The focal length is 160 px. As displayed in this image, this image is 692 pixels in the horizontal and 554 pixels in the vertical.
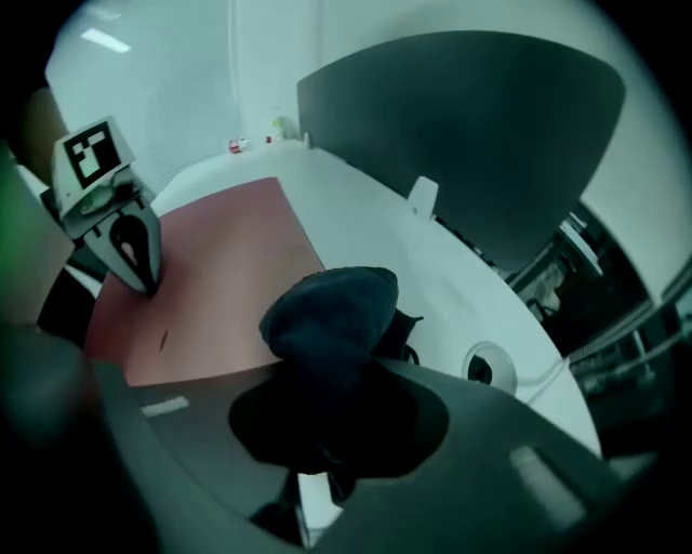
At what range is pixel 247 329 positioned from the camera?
0.123 meters

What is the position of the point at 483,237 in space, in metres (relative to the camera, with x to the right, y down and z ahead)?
(0.164, -0.044, 0.158)

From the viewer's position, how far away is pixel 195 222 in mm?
223

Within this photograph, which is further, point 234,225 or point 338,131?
point 338,131

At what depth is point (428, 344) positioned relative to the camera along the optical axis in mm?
117

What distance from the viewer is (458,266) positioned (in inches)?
6.47

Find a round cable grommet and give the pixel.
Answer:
(483,368)

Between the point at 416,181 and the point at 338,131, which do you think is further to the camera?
the point at 338,131

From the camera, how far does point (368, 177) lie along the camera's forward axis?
0.998 ft

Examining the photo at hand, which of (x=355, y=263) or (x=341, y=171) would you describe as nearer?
(x=355, y=263)

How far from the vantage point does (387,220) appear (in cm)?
21.4

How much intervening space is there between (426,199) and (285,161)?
0.400 metres

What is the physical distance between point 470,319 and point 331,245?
162mm

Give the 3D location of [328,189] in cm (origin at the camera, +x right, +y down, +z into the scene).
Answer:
(-3.0, -15.0, 27.0)

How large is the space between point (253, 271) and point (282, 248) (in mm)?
41

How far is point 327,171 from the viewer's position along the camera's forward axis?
33.1cm

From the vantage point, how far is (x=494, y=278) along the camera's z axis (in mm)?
154

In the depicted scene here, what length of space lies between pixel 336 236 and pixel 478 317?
0.570 feet
